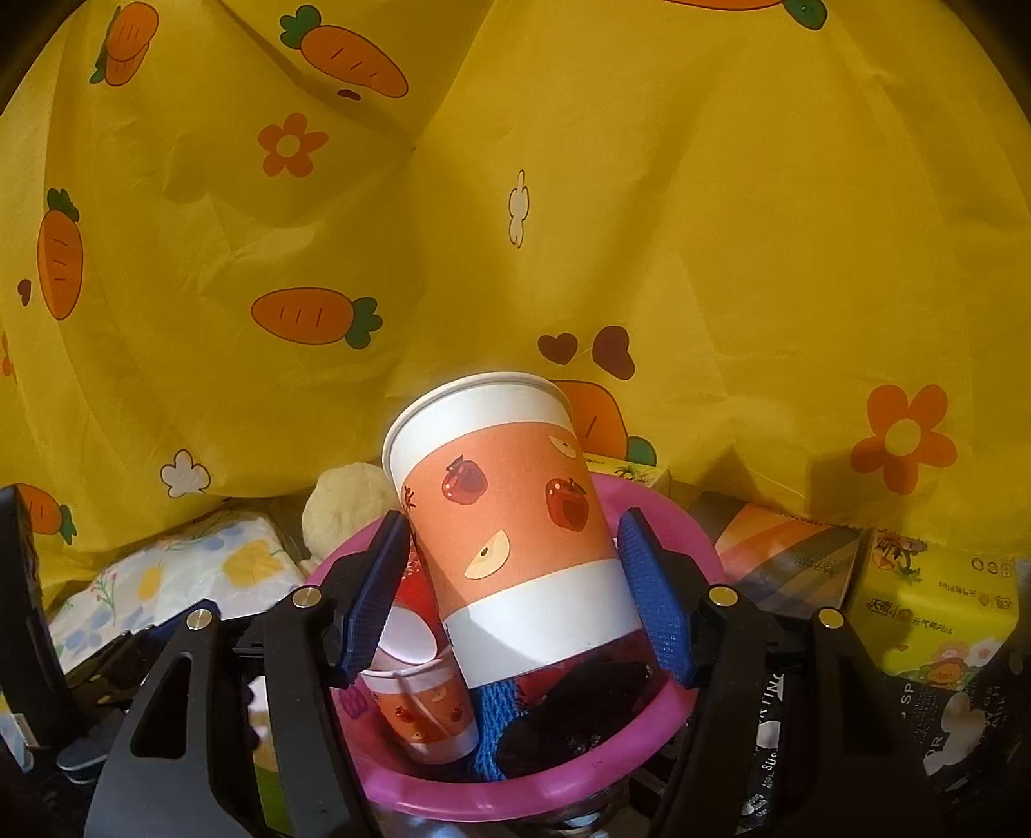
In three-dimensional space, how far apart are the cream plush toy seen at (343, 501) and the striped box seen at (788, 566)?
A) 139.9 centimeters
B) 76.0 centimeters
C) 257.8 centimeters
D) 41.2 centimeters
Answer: D
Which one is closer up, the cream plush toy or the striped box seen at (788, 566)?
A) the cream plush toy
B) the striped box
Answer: B
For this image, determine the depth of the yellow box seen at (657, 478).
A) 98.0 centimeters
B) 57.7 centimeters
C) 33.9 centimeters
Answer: C
